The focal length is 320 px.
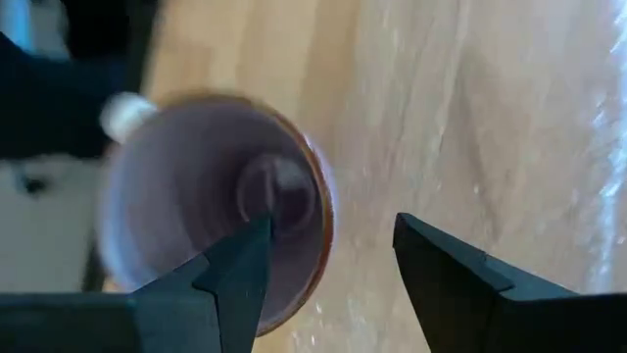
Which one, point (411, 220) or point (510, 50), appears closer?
point (411, 220)

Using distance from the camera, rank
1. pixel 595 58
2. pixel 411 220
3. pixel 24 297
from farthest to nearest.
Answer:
pixel 595 58 → pixel 411 220 → pixel 24 297

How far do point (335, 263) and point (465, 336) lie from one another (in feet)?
0.413

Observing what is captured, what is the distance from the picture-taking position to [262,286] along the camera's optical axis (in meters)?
0.087

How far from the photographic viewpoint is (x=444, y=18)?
164 millimetres

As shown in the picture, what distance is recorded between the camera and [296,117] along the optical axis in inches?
7.19

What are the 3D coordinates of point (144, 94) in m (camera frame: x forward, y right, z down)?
(0.194, -0.105, -0.051)

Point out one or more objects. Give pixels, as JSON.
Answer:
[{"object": "mug", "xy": [220, 230]}]

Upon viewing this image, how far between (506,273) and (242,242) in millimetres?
60

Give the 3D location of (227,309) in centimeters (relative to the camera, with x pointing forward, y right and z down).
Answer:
(6.3, -1.7, 2.6)

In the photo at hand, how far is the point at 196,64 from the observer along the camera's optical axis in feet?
0.615

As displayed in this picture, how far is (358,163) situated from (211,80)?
10.0 cm

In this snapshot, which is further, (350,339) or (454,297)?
(350,339)

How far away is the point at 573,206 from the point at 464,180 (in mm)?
57

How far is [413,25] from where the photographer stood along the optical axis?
0.167 metres

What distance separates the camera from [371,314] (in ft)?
0.625

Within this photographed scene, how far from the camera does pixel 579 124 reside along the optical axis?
16.1cm

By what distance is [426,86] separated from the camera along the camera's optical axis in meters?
0.170
